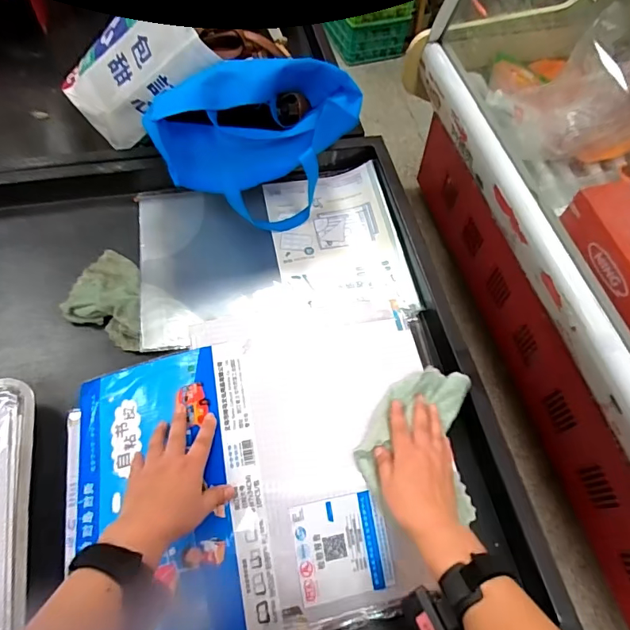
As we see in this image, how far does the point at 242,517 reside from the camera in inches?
20.66

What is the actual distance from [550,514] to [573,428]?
28.0cm

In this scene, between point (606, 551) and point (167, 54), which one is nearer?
point (167, 54)

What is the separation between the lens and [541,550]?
21.22 inches

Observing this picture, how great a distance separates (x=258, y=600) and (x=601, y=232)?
0.932 m

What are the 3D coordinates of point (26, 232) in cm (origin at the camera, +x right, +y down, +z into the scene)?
(-44.5, -12.8, 70.9)

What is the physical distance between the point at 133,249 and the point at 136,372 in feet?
0.709

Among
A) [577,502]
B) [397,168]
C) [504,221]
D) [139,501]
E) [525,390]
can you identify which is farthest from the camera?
[397,168]

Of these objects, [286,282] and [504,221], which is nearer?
[286,282]

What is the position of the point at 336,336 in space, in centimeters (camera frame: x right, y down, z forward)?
(3.0, 3.0, 64.9)

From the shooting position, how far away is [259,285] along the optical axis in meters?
0.738

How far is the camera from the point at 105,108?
0.721 meters

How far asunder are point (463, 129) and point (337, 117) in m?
0.651

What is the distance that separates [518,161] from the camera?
3.502 ft

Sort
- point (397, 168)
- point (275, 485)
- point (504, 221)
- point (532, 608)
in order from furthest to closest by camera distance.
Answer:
point (397, 168)
point (504, 221)
point (275, 485)
point (532, 608)

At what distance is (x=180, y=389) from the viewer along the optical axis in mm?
585

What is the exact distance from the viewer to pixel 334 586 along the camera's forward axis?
524mm

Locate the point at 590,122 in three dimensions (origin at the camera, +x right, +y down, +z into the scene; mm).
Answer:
(689, -481, 1148)

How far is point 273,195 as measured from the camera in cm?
81.4

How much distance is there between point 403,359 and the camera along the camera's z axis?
2.044 ft

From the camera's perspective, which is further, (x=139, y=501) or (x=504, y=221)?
(x=504, y=221)

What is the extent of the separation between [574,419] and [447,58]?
0.987m

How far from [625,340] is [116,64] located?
100.3cm
